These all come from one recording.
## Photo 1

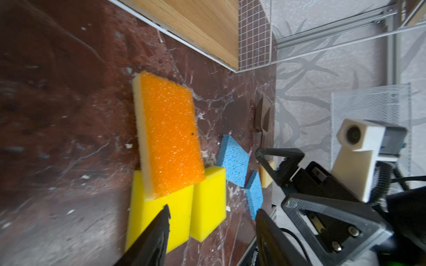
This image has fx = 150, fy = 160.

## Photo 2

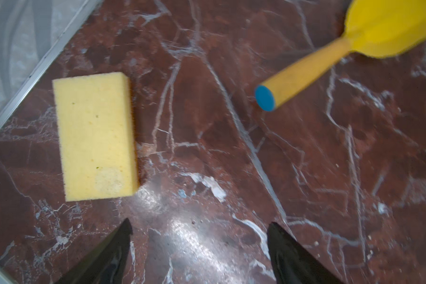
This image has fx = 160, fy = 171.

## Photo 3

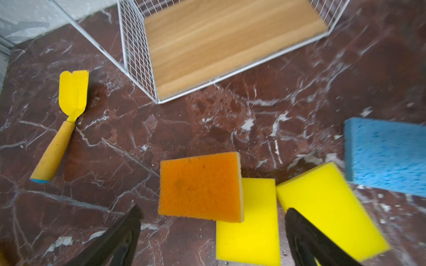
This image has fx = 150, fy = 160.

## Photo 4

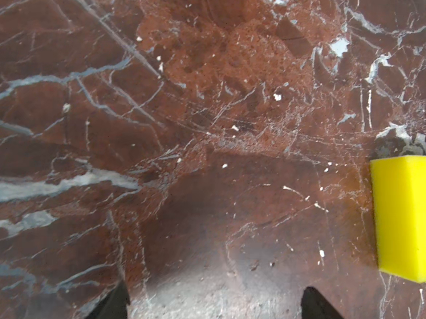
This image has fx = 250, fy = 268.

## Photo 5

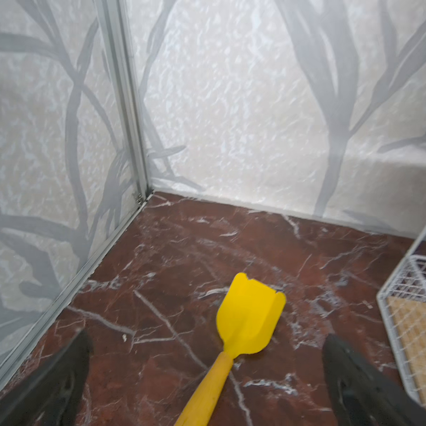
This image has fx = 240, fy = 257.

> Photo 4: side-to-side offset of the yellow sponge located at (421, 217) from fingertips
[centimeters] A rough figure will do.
Right 15 centimeters.
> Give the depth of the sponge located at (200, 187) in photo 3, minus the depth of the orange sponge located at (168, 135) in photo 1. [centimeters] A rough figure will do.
3 centimeters.
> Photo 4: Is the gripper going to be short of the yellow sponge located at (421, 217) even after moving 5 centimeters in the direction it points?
Yes.
